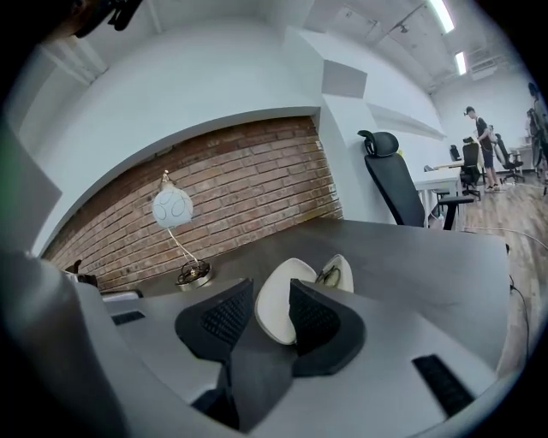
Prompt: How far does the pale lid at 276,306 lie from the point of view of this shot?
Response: Depth: 0.162 m.

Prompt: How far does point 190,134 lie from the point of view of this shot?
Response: Depth: 0.552 m.

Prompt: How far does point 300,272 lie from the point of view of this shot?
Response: Depth: 0.251 m.

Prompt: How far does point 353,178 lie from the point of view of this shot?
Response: Depth: 0.673 m.

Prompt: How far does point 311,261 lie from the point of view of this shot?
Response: Depth: 0.346 m.

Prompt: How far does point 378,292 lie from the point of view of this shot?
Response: Depth: 0.162 m.

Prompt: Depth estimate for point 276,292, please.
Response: Around 0.184 m.

